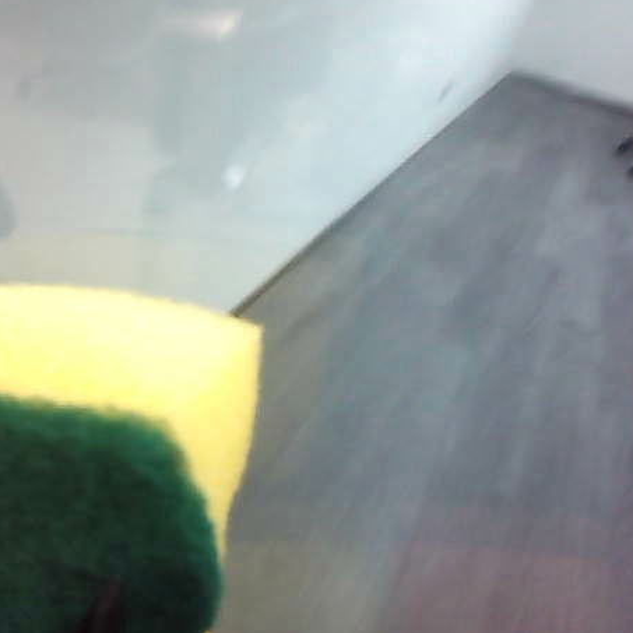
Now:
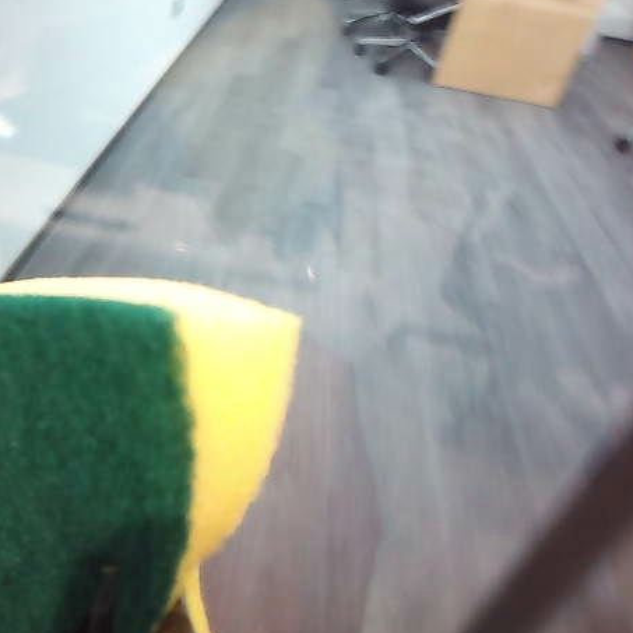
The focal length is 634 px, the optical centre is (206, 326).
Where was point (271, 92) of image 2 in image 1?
[530, 194]
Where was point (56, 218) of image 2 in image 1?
[282, 273]
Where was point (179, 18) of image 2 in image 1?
[447, 101]
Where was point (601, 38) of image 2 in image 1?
out of view
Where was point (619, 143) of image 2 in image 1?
out of view
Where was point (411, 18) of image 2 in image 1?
out of view
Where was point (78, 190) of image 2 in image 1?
[310, 251]
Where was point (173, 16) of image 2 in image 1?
[444, 97]
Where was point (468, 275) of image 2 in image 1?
out of view
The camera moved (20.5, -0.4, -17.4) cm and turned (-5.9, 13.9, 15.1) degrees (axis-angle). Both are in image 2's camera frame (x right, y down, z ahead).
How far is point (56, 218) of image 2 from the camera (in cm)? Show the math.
Same point in image 1: (282, 273)
Lens distortion: small
Without the rotation = (282, 273) rotated by (5.9, -13.9, -15.1) degrees = (104, 209)
Shift in x = 104 - 56 = 48 px
Pixels from centre = 104 - 206 = -102 px
Depth = (focal length * move right - pixels from centre * move ahead) / shift = (634 * 20.5 - (-102) * (-17.4)) / 48 = (12997 - 1774.8) / 48 = 11222.2 / 48 = 233.8 cm
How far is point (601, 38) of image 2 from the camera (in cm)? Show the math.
Same point in image 1: out of view, so can't triangulate
Depth by eye ≈ 543.4 cm
